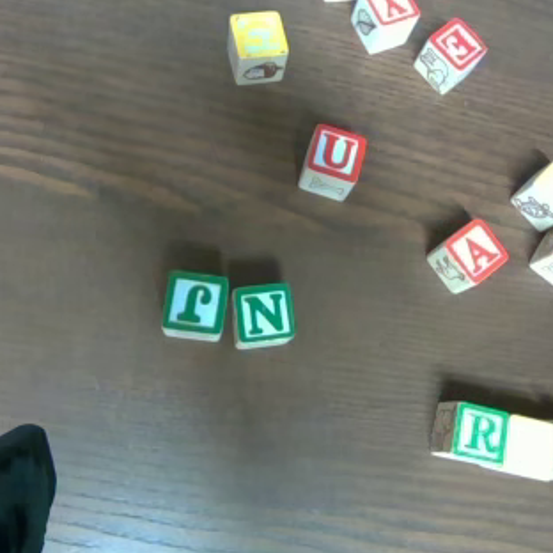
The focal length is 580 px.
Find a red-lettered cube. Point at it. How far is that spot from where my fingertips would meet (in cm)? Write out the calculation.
Where the fingertips would meet: pixel (320, 459), depth ≈ 9.5 cm
Red-lettered cube: pixel (470, 254), depth ≈ 33.1 cm
Forward = object depth - fingertip depth = 33.1 - 9.5 = 23.6 cm
Right of the fingertips ≈ 8.4 cm
Down from the fingertips ≈ -3.5 cm
Straight-line distance = √(forward² + right² + down²) = √(23.6² + 8.4² + (-3.5)²) = 25.3 cm
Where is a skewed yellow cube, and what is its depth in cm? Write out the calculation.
Pixel: (257, 39)
Edge pixels: (255, 12), (261, 81)
Span in pixels = √((261 - 255)² + (81 - 12)²) = 69 px
True span ≈ 4.0 cm
Depth = focal length · true span / span in pixels = 580 · 4.0 / 69 = 33.6 cm
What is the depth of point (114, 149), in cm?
33.5
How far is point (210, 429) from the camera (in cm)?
30.7
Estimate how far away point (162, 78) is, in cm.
35.3
